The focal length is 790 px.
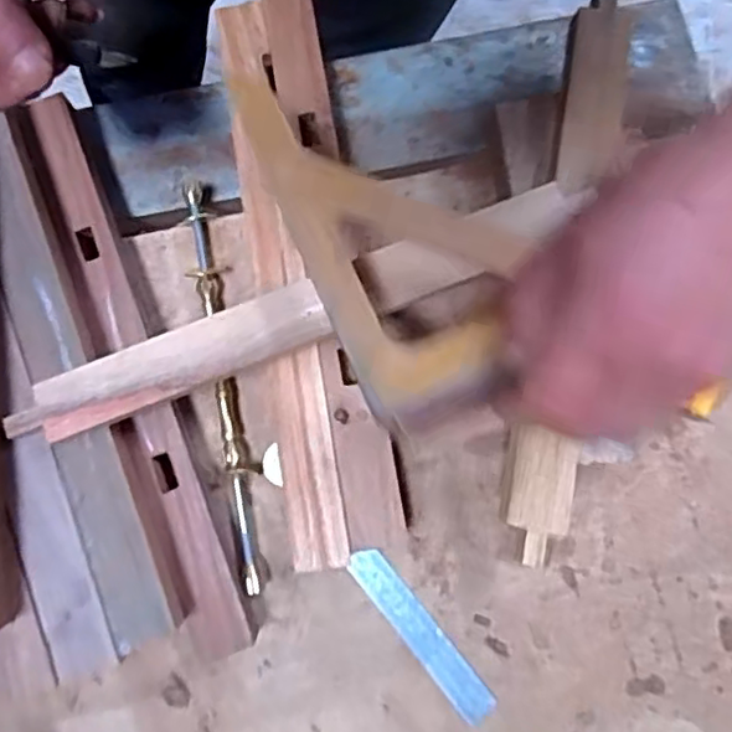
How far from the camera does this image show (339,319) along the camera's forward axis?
1.134ft

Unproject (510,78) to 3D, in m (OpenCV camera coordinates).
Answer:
(0.091, -0.191, 0.500)

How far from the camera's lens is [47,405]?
37.6cm

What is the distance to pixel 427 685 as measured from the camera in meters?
0.460

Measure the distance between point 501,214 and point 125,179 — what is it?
233 millimetres

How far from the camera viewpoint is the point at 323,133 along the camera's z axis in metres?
0.442

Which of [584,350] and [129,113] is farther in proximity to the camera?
[129,113]

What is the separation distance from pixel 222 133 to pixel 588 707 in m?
0.382

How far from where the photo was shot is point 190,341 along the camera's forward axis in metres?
0.383

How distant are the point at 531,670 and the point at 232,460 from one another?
0.634 ft

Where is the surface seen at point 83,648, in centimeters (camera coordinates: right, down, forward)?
(-13.9, 13.1, 39.2)

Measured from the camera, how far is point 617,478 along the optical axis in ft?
1.551

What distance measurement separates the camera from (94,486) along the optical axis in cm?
39.7

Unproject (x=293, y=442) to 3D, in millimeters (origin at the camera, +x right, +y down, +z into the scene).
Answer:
(-42, 37, 433)

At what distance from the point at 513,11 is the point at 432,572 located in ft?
3.635

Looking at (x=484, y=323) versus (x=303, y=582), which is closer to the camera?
(x=484, y=323)

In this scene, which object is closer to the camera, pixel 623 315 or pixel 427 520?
pixel 623 315

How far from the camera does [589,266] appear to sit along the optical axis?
0.308 metres

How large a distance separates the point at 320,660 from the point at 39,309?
243 mm

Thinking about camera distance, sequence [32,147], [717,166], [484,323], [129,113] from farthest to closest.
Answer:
[129,113] → [32,147] → [484,323] → [717,166]

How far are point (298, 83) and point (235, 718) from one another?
0.353 metres

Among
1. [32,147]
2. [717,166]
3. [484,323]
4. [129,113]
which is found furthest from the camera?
[129,113]

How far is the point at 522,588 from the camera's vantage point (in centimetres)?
46.5
